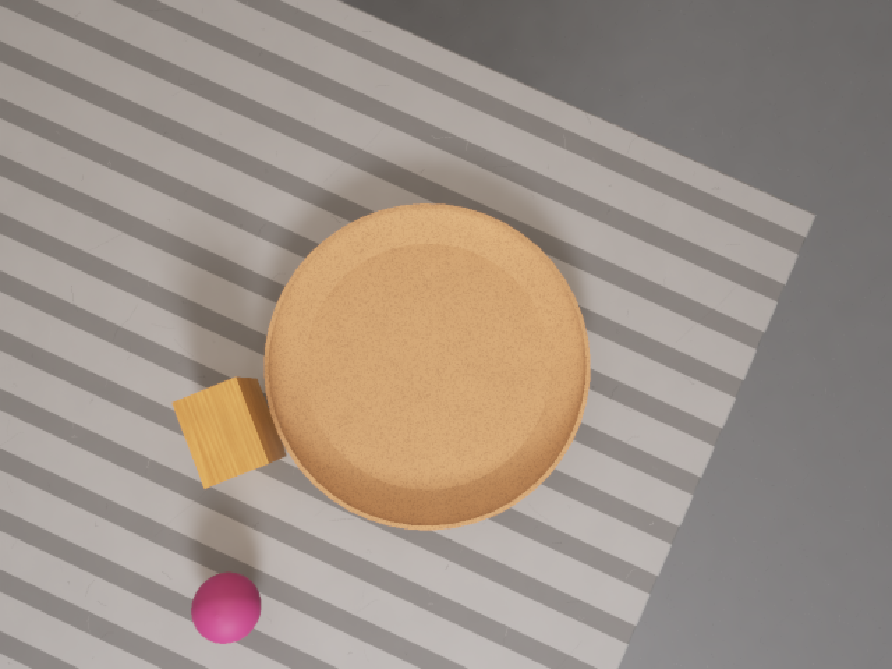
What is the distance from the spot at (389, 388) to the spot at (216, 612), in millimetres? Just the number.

229

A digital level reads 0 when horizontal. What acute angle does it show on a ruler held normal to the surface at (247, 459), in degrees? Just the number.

90

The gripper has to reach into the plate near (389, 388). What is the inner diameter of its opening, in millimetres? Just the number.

271

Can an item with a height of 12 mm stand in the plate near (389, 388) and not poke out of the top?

yep

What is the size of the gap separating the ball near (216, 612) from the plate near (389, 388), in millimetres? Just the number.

95

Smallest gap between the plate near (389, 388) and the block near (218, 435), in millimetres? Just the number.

5

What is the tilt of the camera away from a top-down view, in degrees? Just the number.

4

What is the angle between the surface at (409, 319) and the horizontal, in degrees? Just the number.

0

